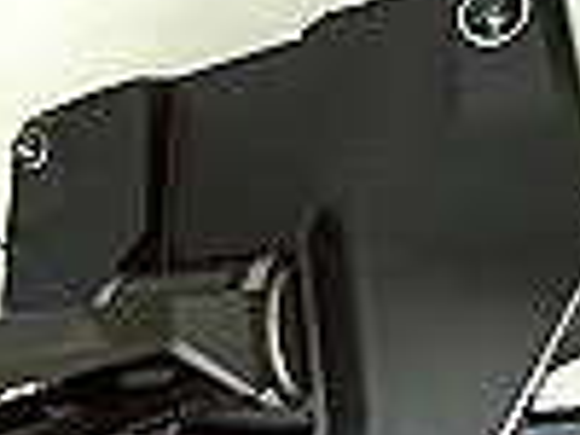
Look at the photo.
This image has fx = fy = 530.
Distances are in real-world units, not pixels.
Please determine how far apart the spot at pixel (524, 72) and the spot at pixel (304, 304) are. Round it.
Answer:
About 0.25 meters, straight-line.
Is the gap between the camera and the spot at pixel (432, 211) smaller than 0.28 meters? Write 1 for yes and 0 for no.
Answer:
0
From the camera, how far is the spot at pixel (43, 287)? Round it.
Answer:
Maybe 0.60 meters.
